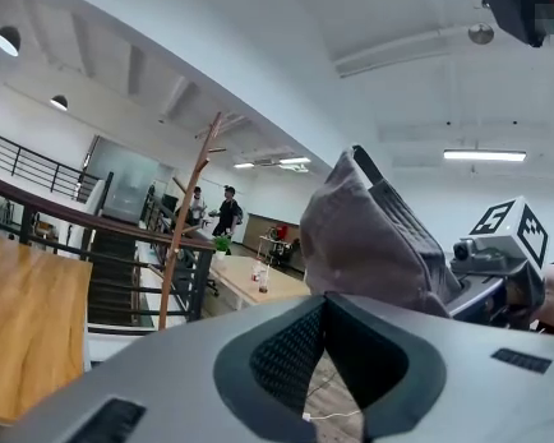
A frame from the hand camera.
Who's farther from the camera here, the spot at (x=187, y=44) or the spot at (x=457, y=116)?
=> spot at (x=457, y=116)
Tell me how far it is between the spot at (x=457, y=116) and the spot at (x=192, y=67). (Unit: m) Just the number.
=> 3.46
So which is further, the spot at (x=364, y=69) or the spot at (x=178, y=67)?
=> spot at (x=364, y=69)
